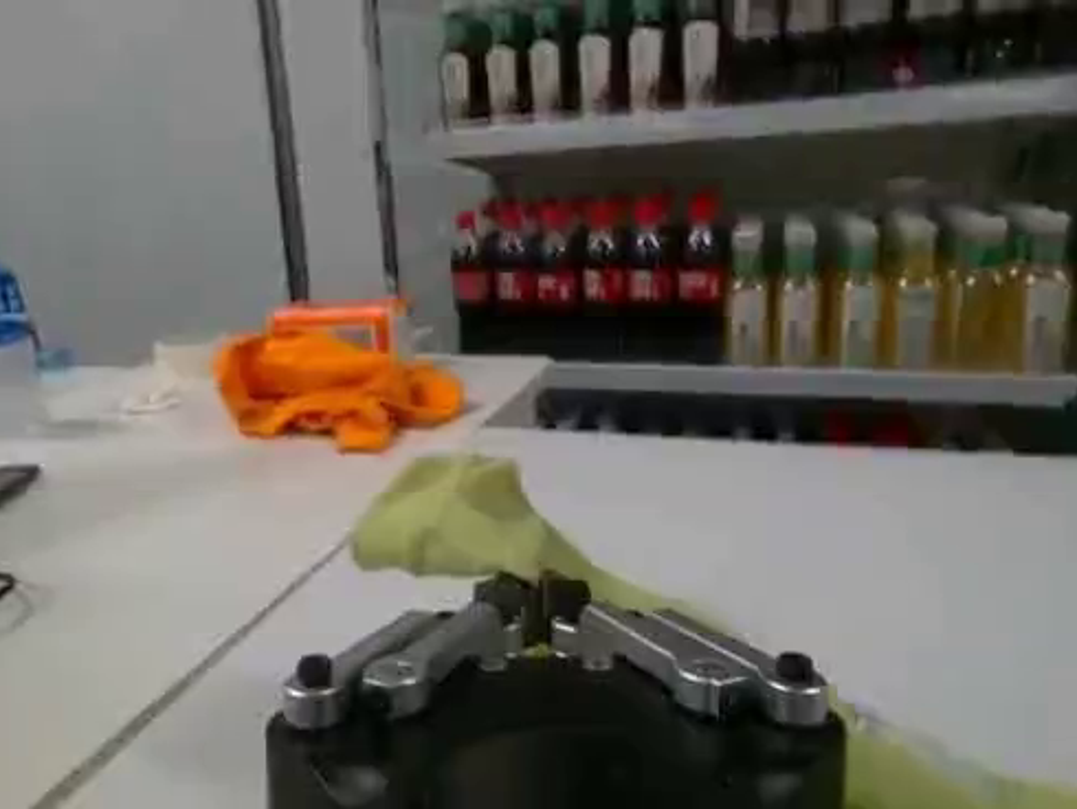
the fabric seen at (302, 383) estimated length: 24.3 centimetres.
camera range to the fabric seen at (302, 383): 71.2 centimetres.
